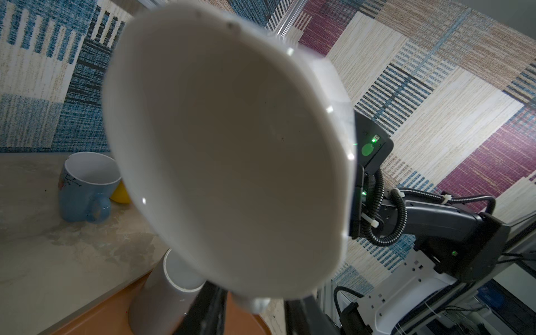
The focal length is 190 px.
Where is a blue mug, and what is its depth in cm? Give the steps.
Pixel: (79, 200)
Edge pixels: (87, 220), (90, 152)
Apparent size = sqrt((90 - 87)**2 + (220 - 152)**2) = 68 px
Real size ~ 11.8 cm
Depth = focal length * real size / apparent size = 190 * 11.8 / 68 = 33.0 cm
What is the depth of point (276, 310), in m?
0.48
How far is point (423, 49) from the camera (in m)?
0.61
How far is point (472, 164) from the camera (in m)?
0.58
